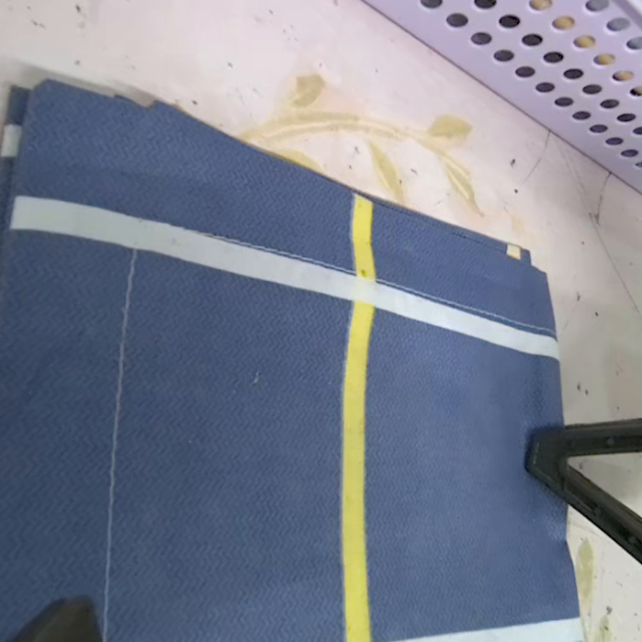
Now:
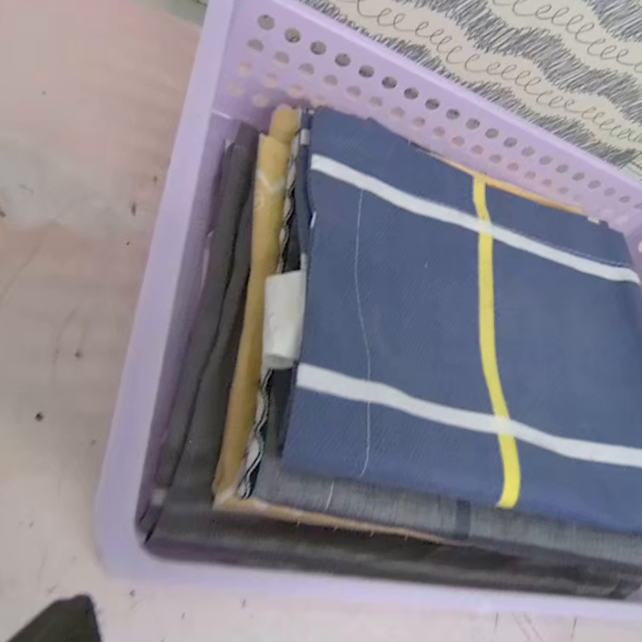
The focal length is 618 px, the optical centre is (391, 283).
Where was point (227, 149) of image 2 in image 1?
out of view
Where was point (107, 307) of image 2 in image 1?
out of view
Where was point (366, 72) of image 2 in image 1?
out of view
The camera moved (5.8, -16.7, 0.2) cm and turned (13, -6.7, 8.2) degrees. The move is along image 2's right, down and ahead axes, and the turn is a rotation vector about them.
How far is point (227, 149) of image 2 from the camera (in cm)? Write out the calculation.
In image 1: out of view, so can't triangulate
Depth ≈ 33.6 cm
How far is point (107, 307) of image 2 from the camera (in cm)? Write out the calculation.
In image 1: out of view, so can't triangulate
Depth ≈ 27.8 cm
